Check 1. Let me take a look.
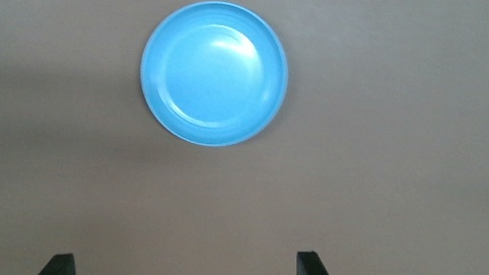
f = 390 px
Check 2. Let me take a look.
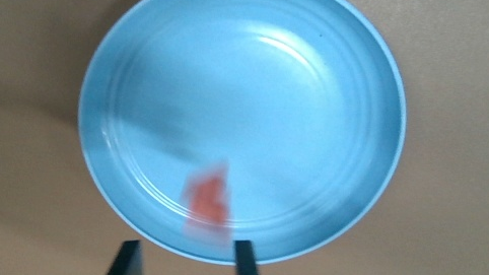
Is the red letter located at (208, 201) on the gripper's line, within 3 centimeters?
yes
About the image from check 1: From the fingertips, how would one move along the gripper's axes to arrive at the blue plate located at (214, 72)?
right 1.7 centimeters; up 7.5 centimeters; forward 39.8 centimeters
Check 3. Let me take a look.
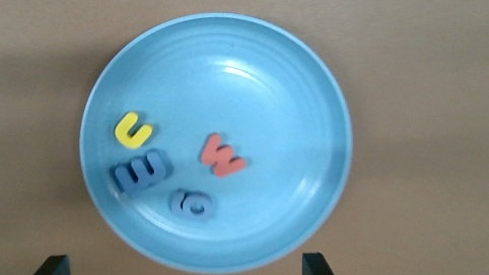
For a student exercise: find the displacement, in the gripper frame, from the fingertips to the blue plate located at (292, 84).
right 7.1 centimeters; up 6.8 centimeters; forward 13.5 centimeters
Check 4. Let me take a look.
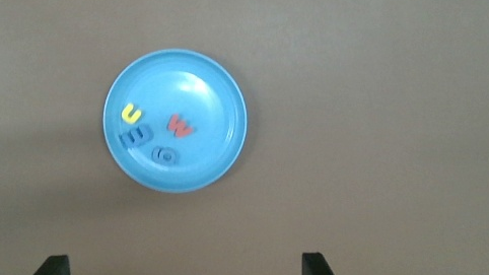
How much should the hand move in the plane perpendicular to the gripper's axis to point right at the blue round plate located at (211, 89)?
right 1.2 centimeters; up 5.1 centimeters
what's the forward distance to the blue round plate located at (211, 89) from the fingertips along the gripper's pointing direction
around 39.6 centimeters
